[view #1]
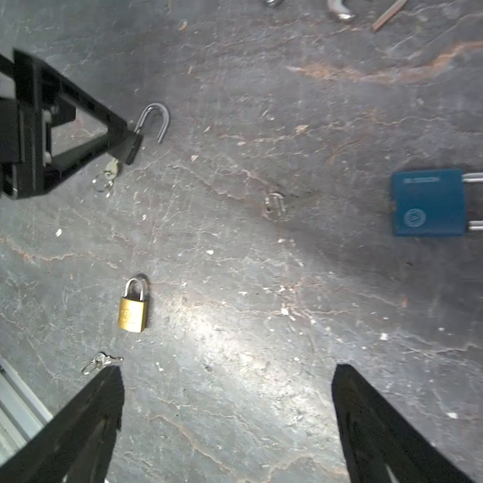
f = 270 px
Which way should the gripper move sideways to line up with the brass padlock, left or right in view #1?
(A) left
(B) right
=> A
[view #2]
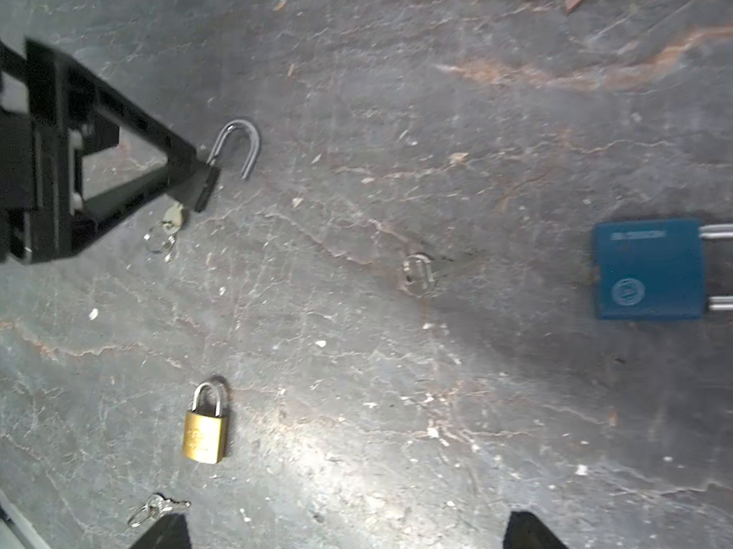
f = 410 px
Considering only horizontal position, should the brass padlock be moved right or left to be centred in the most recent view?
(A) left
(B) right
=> B
